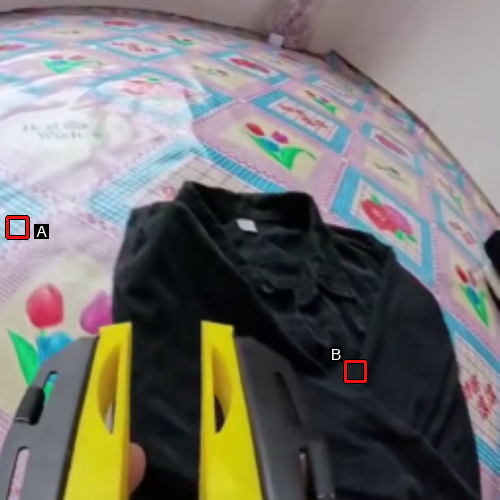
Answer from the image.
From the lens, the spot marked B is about 12.6 inches away.
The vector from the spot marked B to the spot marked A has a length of 16.7 inches.
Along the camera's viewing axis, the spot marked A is 11.8 inches out.
